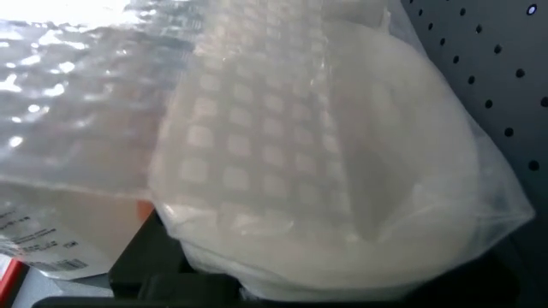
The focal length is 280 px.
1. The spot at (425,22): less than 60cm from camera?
yes
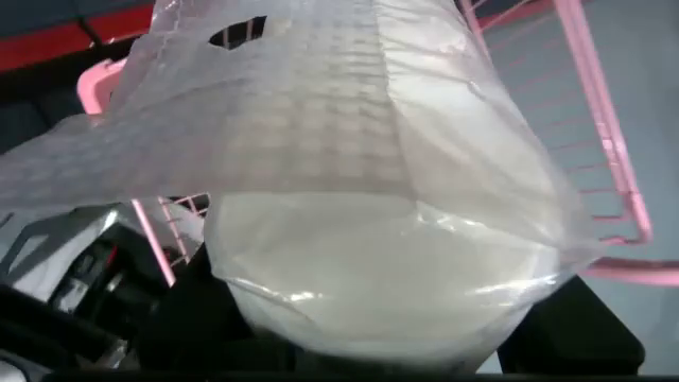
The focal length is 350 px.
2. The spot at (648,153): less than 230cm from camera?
yes
